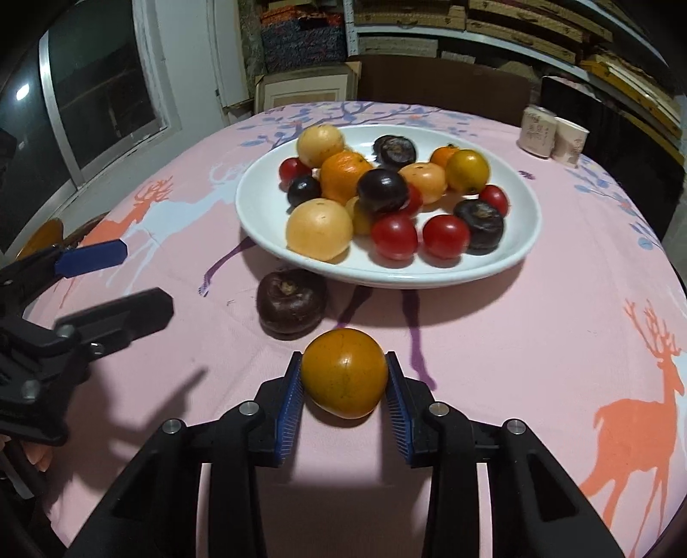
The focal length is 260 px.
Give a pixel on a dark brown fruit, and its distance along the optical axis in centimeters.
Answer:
(290, 303), 14.0 centimeters

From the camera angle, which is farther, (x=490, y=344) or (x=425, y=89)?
(x=425, y=89)

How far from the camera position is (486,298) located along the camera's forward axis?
0.507ft

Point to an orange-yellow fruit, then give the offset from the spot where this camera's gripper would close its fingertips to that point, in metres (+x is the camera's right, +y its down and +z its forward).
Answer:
(343, 377), offset (-0.002, -0.005, -0.036)

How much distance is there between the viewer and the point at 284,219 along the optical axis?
0.663ft

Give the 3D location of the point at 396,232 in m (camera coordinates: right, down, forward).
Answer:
(0.031, -0.036, 0.152)

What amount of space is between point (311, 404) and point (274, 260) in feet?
0.36

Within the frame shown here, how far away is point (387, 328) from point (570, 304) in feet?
0.47

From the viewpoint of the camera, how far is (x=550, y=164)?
309 mm

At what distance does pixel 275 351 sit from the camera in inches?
5.59

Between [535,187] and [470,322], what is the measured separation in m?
0.25

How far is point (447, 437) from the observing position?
6.4cm

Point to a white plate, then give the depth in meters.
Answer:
(521, 223), 0.166 meters

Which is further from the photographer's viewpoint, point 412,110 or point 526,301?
point 412,110

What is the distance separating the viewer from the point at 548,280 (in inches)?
6.26

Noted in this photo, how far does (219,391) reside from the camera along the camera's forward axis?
0.13 metres

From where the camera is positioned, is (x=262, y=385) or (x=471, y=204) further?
(x=471, y=204)

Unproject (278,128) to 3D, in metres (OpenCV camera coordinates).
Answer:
(-0.123, -0.306, 0.412)

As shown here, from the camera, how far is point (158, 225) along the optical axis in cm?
23.5

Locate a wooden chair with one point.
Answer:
(47, 234)

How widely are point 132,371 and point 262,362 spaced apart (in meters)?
0.10
